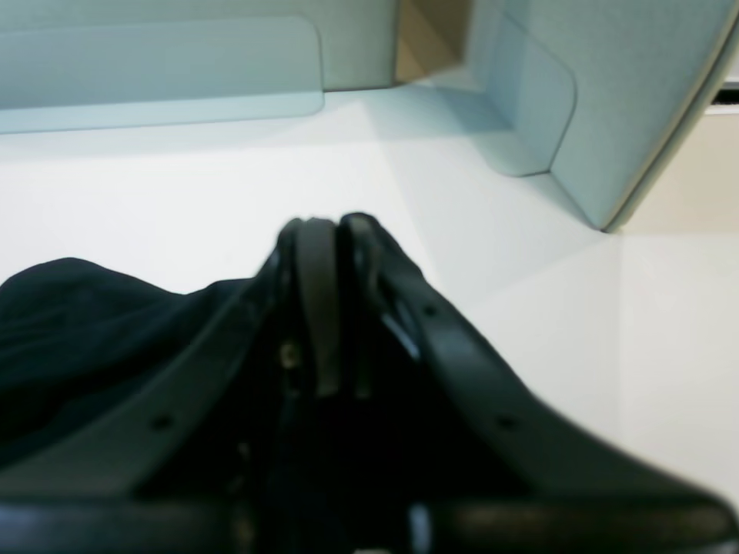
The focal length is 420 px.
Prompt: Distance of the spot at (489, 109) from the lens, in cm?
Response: ~54.4cm

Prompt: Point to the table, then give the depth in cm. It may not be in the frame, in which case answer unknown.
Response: (154, 192), 43.6cm

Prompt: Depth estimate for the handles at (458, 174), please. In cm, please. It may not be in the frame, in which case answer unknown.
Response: unknown

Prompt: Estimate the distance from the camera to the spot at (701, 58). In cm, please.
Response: ~29.0cm

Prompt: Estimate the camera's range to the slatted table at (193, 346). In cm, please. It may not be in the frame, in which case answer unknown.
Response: unknown

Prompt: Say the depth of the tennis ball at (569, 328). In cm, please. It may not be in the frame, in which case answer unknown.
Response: unknown

